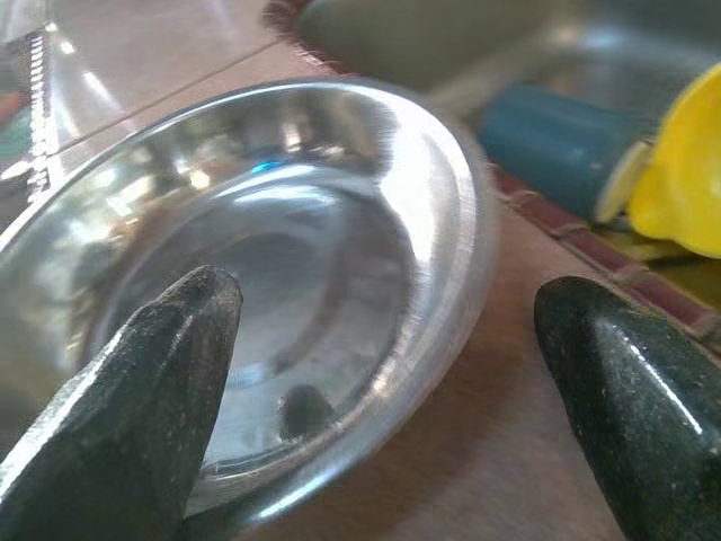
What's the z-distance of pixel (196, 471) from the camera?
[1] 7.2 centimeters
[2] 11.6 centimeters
1
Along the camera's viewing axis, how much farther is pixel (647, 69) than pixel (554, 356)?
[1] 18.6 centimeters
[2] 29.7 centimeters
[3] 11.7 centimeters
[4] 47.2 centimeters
2
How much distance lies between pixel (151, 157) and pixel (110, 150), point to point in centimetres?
1.4 centimeters
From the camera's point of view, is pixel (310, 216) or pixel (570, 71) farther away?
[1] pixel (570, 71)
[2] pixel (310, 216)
1
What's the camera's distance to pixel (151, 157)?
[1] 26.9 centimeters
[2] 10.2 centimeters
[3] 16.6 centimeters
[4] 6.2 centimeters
3
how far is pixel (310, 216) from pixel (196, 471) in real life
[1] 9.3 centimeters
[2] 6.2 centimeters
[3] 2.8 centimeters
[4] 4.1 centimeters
1
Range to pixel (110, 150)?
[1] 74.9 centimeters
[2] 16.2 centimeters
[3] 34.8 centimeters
2
